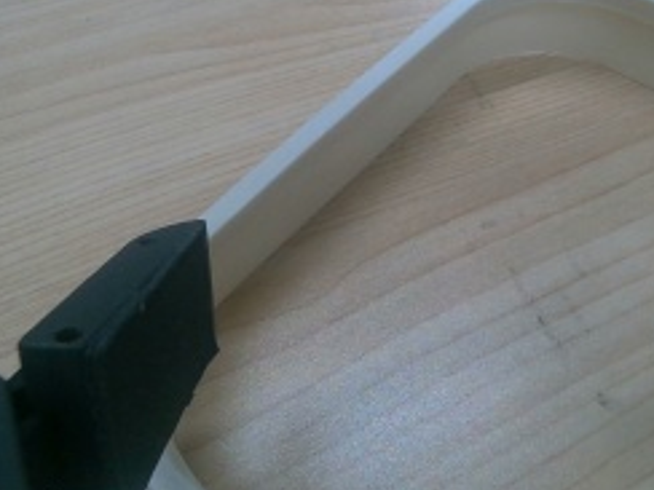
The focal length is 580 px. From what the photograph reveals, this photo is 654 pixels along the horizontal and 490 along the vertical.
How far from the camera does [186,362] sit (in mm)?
88

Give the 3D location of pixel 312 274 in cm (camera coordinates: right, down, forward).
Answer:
(-0.4, 0.8, 15.7)

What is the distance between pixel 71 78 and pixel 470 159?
0.140 meters

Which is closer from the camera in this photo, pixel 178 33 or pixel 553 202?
pixel 553 202

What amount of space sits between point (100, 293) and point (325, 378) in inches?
3.04

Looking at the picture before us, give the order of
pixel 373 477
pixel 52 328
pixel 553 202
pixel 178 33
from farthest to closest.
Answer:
pixel 178 33 → pixel 553 202 → pixel 373 477 → pixel 52 328

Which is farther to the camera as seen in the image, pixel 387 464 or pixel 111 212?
pixel 111 212

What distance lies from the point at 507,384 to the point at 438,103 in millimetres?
91

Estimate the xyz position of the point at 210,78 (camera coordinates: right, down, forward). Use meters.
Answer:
(-0.039, -0.057, 0.199)

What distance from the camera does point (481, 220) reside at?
0.520 ft

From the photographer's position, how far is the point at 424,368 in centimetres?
14.0

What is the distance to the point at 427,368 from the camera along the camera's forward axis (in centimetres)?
14.0

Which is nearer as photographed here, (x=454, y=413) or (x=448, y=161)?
(x=454, y=413)

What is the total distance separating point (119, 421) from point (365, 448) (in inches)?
2.98

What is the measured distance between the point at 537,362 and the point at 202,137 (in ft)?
0.392

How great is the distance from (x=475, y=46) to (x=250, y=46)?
3.09 inches

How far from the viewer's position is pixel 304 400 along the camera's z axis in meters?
0.141

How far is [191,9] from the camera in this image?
8.62 inches

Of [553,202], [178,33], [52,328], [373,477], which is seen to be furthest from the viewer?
[178,33]

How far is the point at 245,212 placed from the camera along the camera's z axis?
13.4cm

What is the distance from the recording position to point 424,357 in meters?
0.142

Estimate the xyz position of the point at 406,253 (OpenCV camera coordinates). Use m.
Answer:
(0.022, 0.002, 0.157)

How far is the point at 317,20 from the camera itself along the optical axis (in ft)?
0.683
